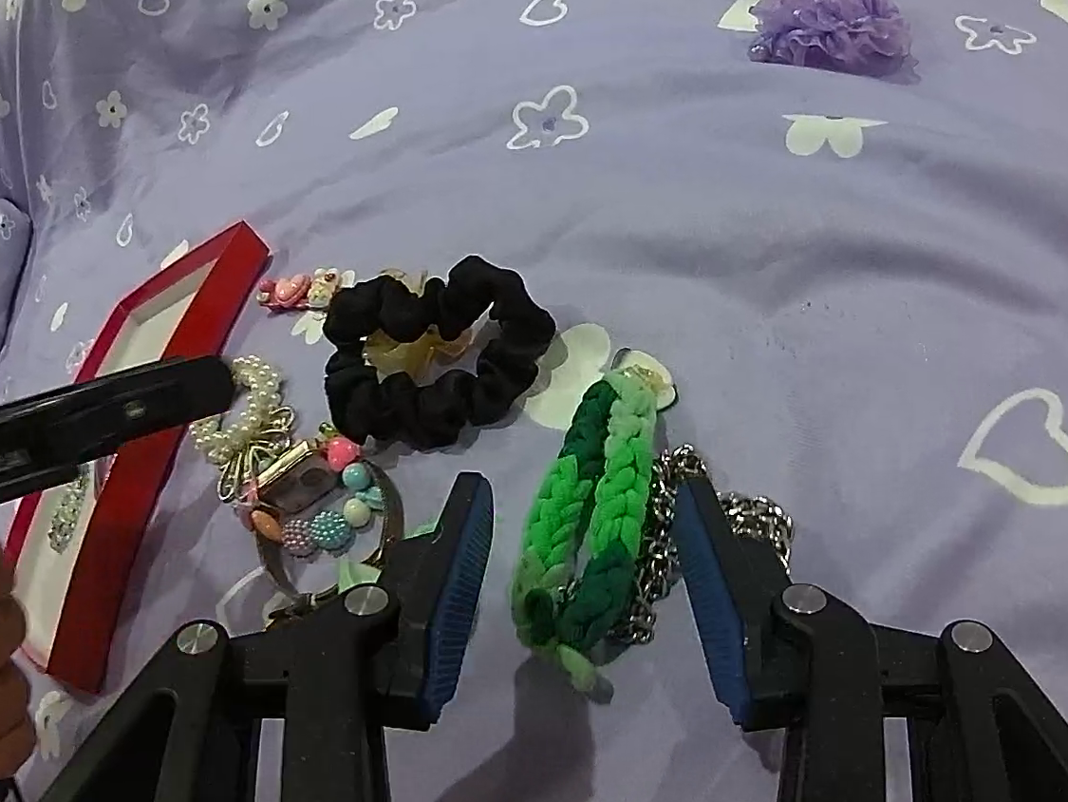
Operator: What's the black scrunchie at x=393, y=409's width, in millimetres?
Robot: 51 millimetres
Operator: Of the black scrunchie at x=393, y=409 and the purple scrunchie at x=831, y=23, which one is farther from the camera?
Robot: the purple scrunchie
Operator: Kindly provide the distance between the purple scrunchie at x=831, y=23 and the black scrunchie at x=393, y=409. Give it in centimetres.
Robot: 24.4 centimetres
